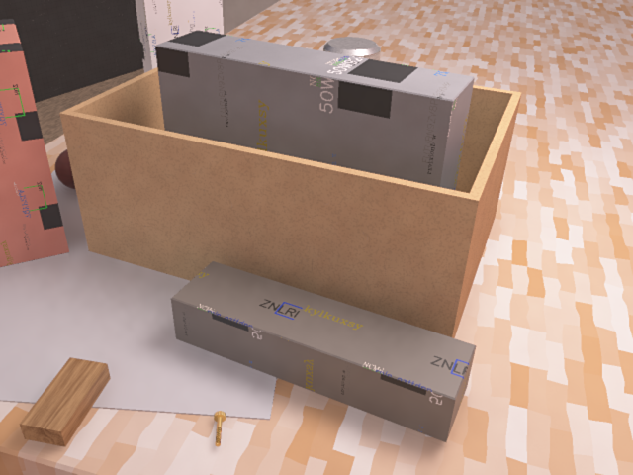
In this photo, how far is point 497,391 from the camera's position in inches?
15.32

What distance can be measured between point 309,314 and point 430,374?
8.6 cm

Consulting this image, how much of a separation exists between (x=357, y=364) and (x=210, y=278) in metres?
0.124

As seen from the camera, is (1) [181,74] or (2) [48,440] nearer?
(2) [48,440]

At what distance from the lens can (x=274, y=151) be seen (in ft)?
1.442

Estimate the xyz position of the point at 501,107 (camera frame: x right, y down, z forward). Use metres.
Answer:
(0.154, -0.108, 0.510)

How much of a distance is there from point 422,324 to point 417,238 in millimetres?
65

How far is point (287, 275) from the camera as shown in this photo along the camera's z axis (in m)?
0.433

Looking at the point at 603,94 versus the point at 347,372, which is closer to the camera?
the point at 347,372

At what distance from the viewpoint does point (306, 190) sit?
39.1 centimetres

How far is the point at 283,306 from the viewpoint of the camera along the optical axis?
1.296ft

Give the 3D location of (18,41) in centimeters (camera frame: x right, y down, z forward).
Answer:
(-20.9, -13.8, 43.0)

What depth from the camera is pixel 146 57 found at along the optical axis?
65.8 cm

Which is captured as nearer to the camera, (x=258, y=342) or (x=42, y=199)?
(x=258, y=342)

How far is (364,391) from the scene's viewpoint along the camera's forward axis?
1.185 ft

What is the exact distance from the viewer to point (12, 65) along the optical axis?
415 mm

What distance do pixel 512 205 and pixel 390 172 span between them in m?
0.235
